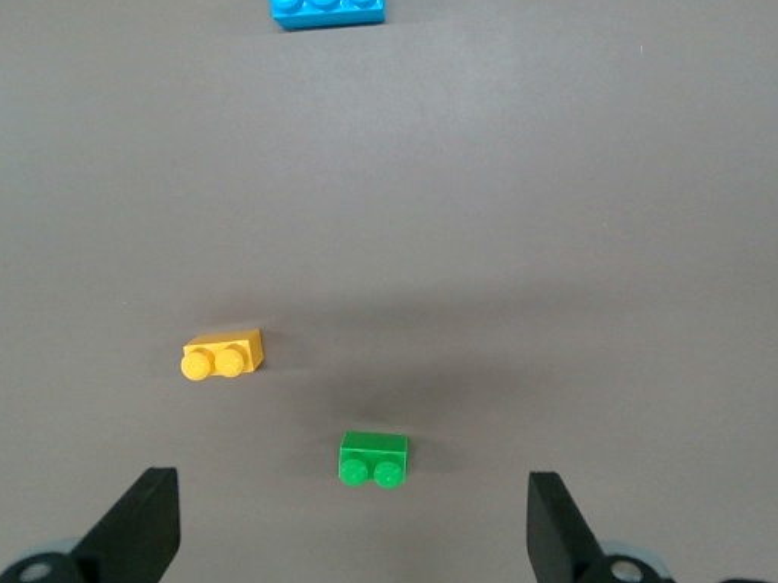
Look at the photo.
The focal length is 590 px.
left or right: which way does the yellow block at (221, 353) go to reach the green two-stud block at (369, 455)?
Answer:
right
Is the blue three-stud brick at (319, 0) over to the right of my hand?
Answer:
No
Down or up: in the picture, where is the yellow block at (221, 353) compared with the green two-stud block at (369, 455)?
Answer:
up
